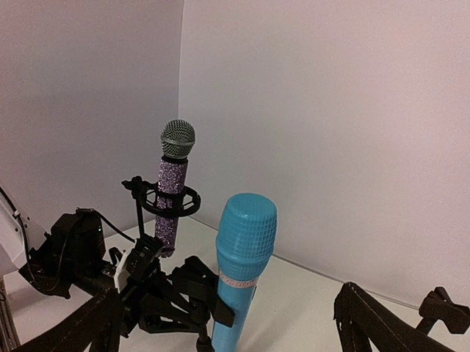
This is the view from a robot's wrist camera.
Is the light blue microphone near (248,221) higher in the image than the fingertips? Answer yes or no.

yes

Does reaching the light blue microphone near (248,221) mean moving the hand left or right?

right

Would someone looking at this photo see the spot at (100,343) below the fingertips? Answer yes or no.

yes

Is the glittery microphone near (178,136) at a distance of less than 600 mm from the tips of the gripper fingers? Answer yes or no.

yes

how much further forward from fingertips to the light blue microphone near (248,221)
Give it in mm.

76 mm

